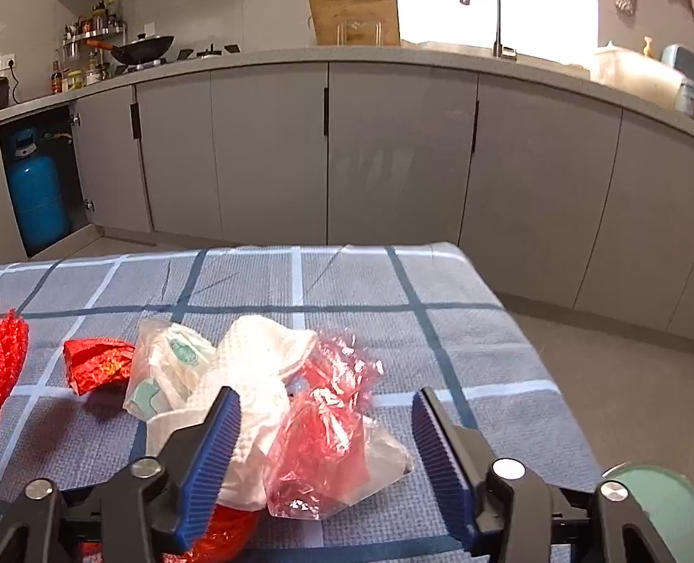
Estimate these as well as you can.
Is the camera closer to the blue gas cylinder at pixel (38, 197) than to the white paper towel at pixel (261, 365)? Write 1 for yes and 0 for no. 0
How far is the red wrapper at pixel (97, 365) from where the picture was taken, in cm? Tell me briefly. 20.3 cm.
Report the depth value at the white plastic bag at pixel (165, 371). Answer in cm. Tell me briefly. 16.5 cm, roughly.
